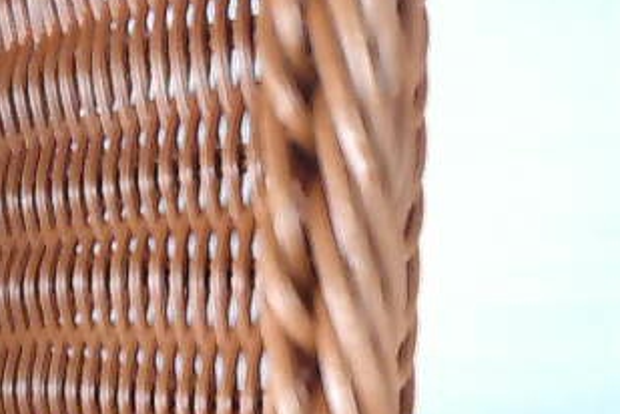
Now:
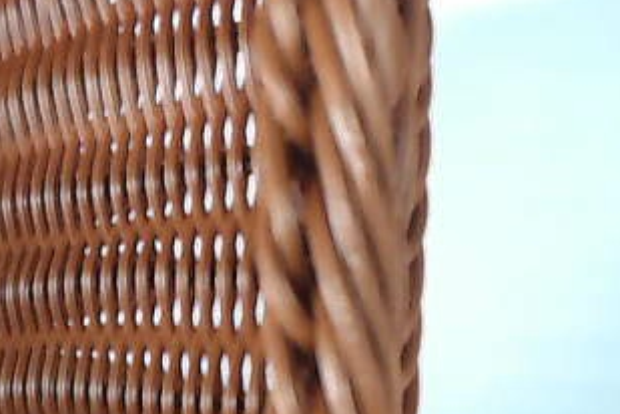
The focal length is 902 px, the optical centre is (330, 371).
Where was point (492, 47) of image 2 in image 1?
out of view
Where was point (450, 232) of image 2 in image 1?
hidden
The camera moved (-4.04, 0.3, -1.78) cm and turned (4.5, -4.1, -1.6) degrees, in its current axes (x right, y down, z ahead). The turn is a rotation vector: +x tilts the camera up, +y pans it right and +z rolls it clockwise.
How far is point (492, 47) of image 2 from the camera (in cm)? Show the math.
In image 1: out of view, so can't triangulate
Estimated depth ≈ 33.6 cm
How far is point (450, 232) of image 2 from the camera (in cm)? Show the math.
In image 1: hidden, so can't triangulate
Estimated depth ≈ 32.1 cm
